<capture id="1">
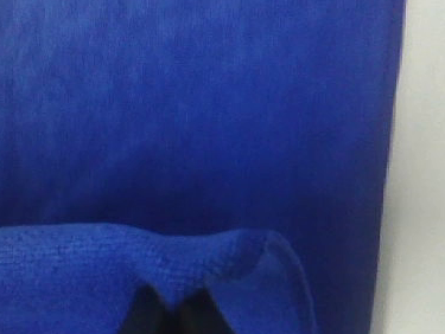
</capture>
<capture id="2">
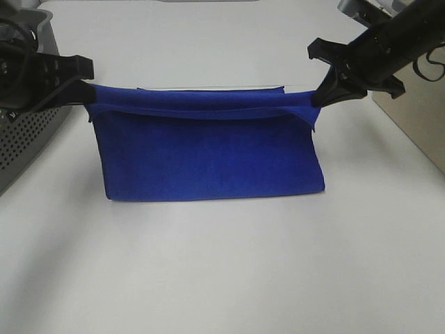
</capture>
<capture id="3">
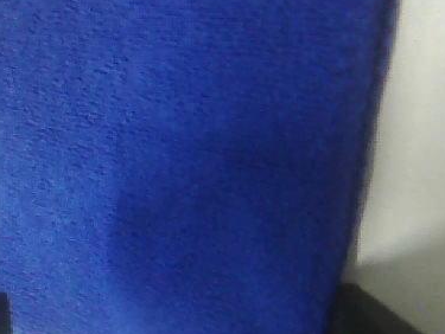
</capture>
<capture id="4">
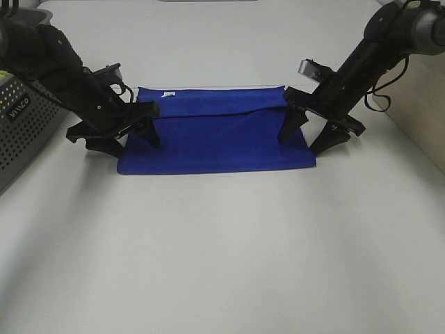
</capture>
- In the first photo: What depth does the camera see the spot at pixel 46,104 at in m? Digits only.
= 0.276
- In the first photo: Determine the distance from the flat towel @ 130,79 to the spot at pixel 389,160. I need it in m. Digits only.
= 0.113
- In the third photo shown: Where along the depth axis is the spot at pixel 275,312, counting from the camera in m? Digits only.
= 0.118
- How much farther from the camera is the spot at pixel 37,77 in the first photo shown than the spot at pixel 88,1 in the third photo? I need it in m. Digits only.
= 0.161
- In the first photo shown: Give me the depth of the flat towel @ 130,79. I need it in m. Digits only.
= 0.260
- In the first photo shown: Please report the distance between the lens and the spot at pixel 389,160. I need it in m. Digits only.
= 0.229
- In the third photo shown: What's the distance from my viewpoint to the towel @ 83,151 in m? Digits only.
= 0.128
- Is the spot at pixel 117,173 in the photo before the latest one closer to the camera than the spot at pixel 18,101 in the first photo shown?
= Yes
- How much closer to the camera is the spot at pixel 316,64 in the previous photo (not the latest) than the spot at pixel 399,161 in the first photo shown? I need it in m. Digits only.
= 0.125
